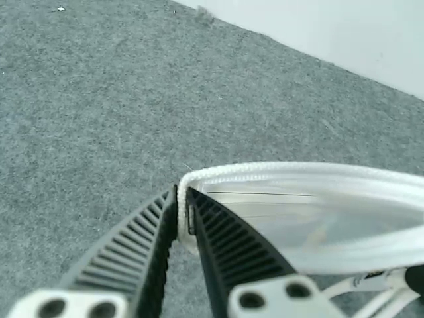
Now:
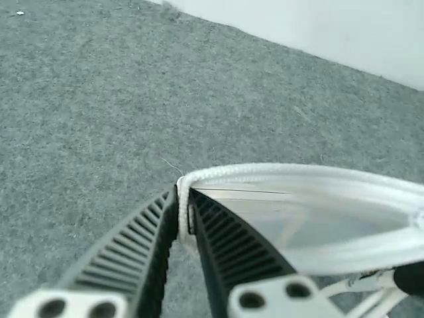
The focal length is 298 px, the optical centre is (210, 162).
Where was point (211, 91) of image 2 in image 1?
[240, 98]
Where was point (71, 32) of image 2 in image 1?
[108, 31]
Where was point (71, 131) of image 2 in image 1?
[102, 127]
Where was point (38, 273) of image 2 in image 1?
[62, 262]
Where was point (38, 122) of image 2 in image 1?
[71, 115]
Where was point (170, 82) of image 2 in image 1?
[200, 86]
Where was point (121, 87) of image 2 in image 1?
[152, 88]
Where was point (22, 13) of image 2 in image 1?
[62, 9]
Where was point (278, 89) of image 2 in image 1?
[307, 100]
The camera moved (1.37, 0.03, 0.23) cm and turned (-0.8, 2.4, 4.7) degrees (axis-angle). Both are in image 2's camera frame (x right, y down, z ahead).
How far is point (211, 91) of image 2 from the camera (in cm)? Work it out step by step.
In image 1: (240, 98)
Lens distortion: small
With the camera's turn undone = (240, 98) rotated by (0.8, -2.4, -4.7) degrees = (222, 92)
Parallax in x = 222 - 211 = 11 px
Pixels from centre = 222 - 210 = 12 px
Depth = (focal length * move right - pixels from centre * move ahead) / parallax = (298 * 1.37 - 12 * 0.23) / 11 = (408.26 - 2.76) / 11 = 405.5 / 11 = 36.9 cm
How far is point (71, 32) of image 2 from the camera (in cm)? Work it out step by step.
In image 1: (108, 31)
Lens distortion: small
With the camera's turn undone = (108, 31) rotated by (0.8, -2.4, -4.7) degrees = (82, 33)
Parallax in x = 82 - 71 = 11 px
Pixels from centre = 82 - 210 = -128 px
Depth = (focal length * move right - pixels from centre * move ahead) / parallax = (298 * 1.37 - (-128) * 0.23) / 11 = (408.26 - (-29.44)) / 11 = 437.7 / 11 = 39.8 cm
